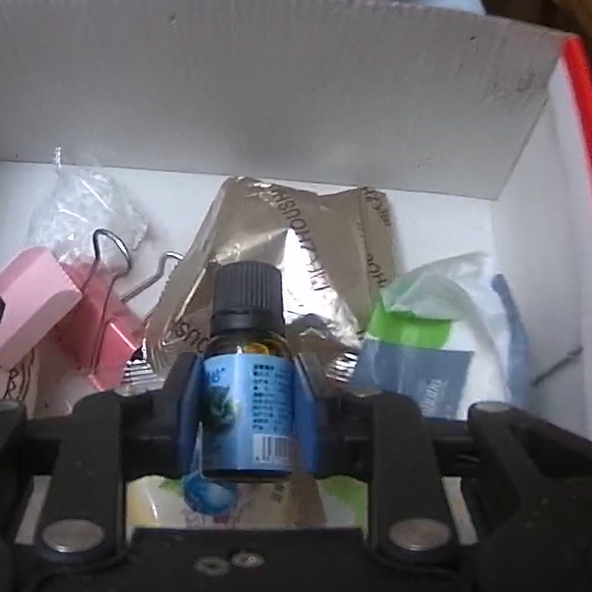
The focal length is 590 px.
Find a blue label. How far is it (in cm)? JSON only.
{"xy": [246, 407], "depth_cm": 11.9}
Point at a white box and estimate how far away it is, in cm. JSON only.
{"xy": [474, 118], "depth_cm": 21.1}
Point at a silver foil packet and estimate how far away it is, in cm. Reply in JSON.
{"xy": [330, 247], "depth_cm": 20.5}
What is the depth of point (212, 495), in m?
0.162
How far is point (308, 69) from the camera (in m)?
0.207
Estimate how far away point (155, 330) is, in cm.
21.1
